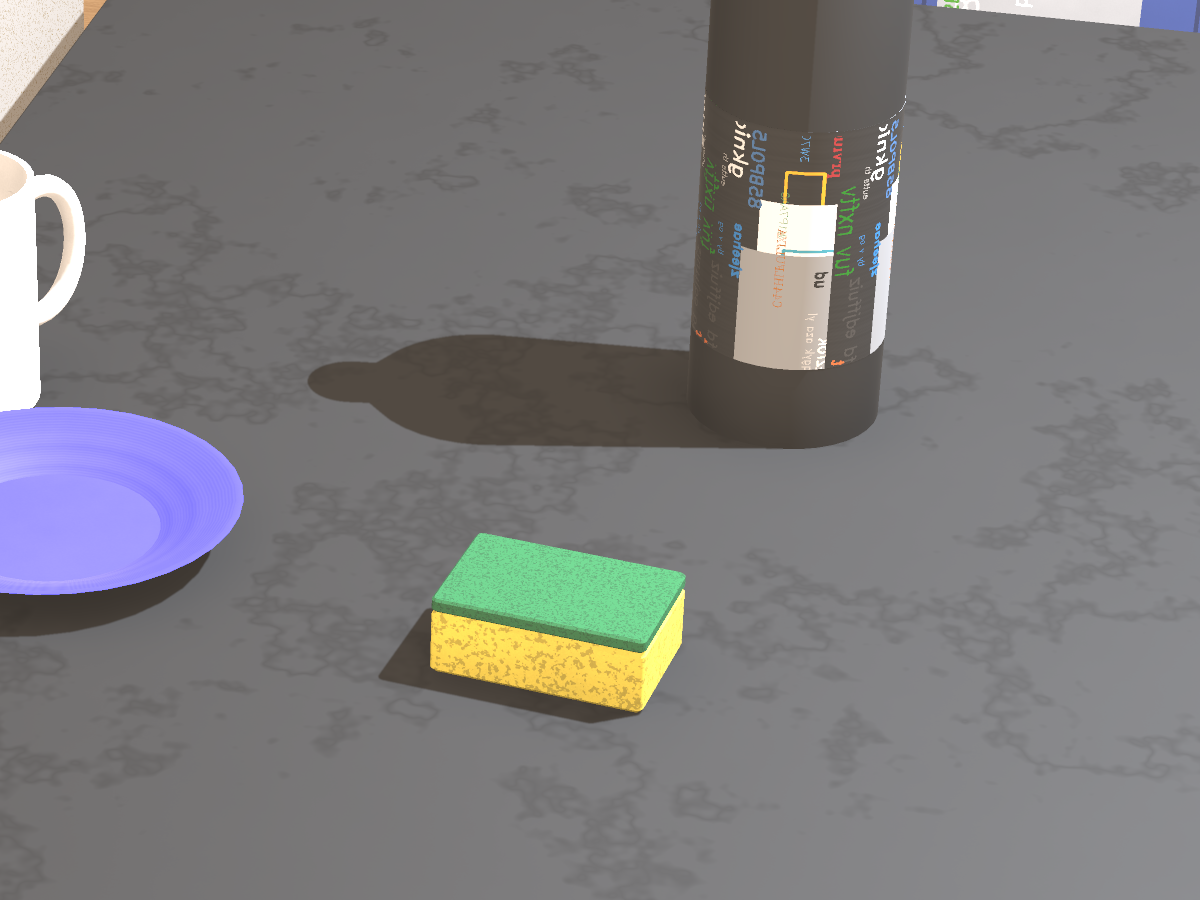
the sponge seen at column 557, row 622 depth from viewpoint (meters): 1.52
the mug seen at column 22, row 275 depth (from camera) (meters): 1.70
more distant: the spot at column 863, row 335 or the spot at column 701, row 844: spot at column 863, row 335
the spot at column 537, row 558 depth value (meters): 1.57
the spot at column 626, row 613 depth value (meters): 1.53
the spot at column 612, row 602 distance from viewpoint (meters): 1.54
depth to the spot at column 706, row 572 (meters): 1.63
